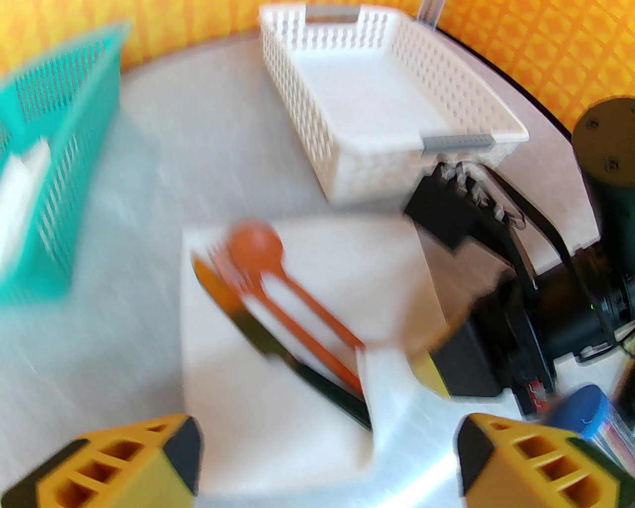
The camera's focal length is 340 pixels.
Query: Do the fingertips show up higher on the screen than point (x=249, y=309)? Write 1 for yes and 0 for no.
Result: 0
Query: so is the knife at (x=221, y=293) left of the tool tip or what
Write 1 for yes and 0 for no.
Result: 1
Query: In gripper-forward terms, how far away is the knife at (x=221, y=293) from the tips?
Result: about 142 mm
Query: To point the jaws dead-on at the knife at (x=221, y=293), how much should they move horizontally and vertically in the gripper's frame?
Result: left by 60 mm, down by 43 mm
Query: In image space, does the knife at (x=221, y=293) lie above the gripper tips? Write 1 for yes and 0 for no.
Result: 1
